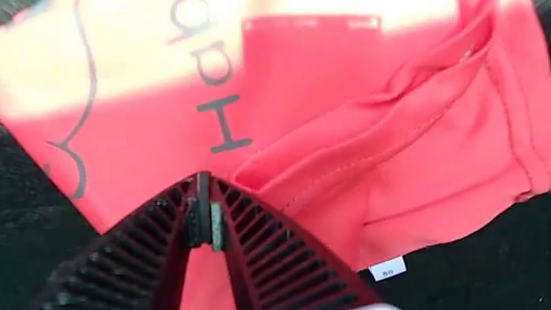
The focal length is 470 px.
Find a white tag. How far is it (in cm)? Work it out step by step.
Position in the image: (385, 270)
Opposite edges: (372, 275), (404, 263)
Apparent size = sqrt((404 - 372)**2 + (275 - 263)**2) = 34 px
Real size ~ 1.4 cm
Distance = focal length * real size / apparent size = 470 * 1.4 / 34 = 19.4 cm
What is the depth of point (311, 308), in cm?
8.4
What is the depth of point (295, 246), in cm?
10.3
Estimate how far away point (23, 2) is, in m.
0.156
